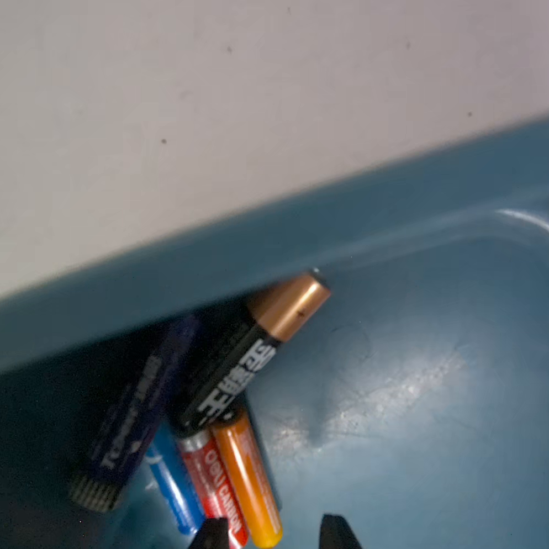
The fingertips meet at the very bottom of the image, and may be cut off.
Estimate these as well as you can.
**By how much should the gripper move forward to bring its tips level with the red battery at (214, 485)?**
1.9 centimetres ahead.

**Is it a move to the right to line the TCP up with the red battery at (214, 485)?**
nope

